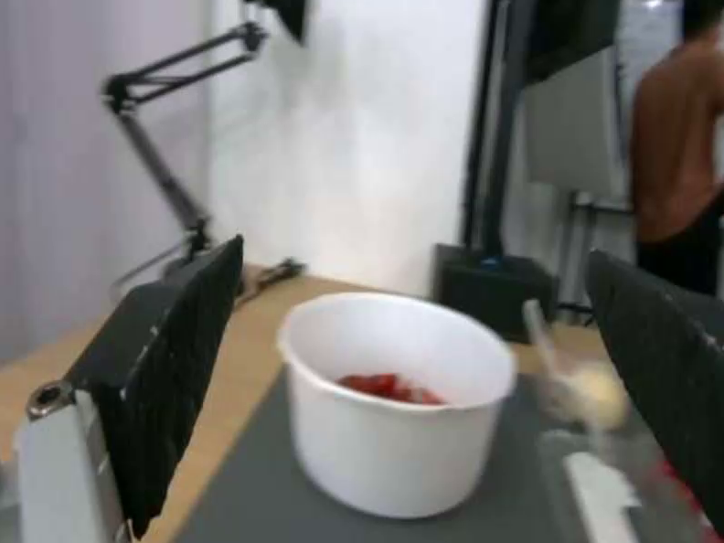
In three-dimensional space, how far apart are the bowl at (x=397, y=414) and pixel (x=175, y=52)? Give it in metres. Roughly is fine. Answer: I get 0.80m.
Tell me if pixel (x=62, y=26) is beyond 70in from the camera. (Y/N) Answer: N
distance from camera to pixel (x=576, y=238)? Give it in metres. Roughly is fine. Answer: 2.71m or so.
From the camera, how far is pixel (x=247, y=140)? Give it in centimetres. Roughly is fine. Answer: Pixel (x=247, y=140) sits about 94cm away.
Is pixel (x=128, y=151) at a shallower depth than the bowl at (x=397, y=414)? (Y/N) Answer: N
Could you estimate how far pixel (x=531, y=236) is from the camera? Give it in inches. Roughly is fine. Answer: 122in, roughly.
